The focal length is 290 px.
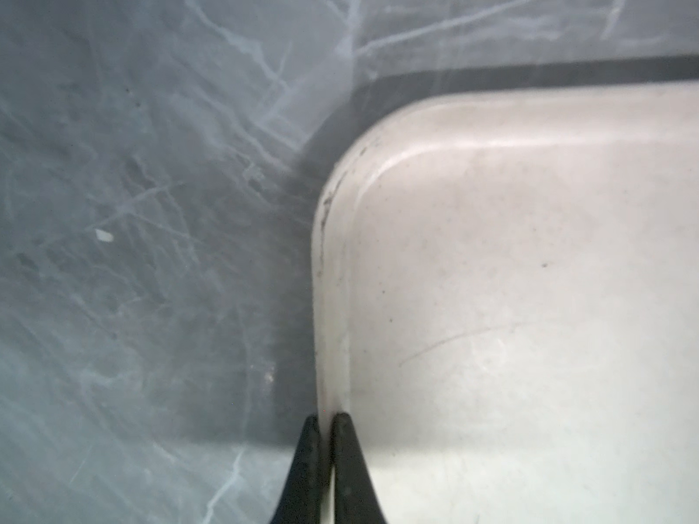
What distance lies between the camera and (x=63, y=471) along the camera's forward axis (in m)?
0.11

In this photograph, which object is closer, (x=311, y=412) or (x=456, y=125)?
(x=456, y=125)

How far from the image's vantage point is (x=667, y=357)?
90mm

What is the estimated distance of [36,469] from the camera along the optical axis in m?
0.11

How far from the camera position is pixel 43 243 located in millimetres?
91

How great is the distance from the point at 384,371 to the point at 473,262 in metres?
0.04

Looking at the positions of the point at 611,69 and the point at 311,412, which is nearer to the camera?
the point at 611,69

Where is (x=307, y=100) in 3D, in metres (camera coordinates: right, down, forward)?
(-0.012, -0.042, 0.082)

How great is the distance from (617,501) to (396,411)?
75 millimetres

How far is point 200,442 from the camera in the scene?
0.338 ft

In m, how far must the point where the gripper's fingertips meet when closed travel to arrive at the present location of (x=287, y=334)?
0.03

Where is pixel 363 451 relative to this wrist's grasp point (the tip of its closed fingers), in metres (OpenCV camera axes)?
(0.011, 0.008, 0.005)

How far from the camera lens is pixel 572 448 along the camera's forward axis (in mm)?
96

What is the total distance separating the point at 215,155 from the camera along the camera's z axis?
3.35 inches

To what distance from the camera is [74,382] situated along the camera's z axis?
100 mm

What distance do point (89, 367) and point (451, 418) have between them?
126 millimetres

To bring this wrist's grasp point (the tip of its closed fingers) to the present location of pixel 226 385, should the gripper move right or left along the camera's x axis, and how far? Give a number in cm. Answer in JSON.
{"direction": "left", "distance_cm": 3.6}

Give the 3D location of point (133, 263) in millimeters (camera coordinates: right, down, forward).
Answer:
(-71, 0, 91)

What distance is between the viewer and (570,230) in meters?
0.08

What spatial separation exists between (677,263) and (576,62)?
0.06 metres

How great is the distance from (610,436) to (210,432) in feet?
0.43

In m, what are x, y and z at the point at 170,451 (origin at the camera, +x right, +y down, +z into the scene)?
(-0.067, 0.066, 0.104)

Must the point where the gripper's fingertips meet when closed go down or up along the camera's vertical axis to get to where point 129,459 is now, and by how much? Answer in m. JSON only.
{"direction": "down", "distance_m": 0.018}

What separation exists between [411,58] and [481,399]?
95mm
